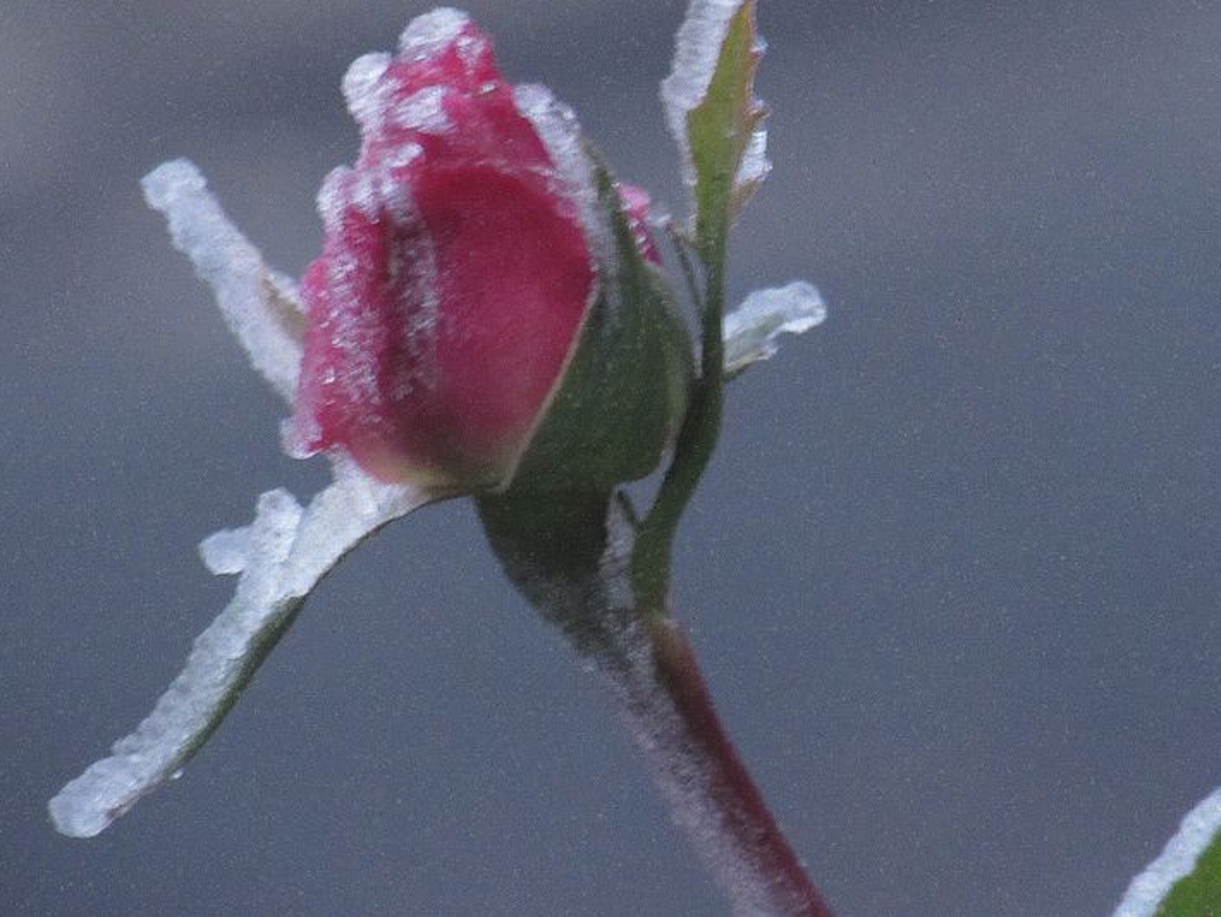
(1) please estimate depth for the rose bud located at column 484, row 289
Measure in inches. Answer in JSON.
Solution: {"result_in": 6.4}
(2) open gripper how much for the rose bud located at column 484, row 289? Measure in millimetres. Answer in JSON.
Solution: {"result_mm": 20}
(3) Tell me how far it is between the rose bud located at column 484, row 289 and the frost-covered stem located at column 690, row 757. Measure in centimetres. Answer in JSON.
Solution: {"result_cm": 2.9}
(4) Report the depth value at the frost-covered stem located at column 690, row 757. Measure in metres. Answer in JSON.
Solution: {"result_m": 0.166}
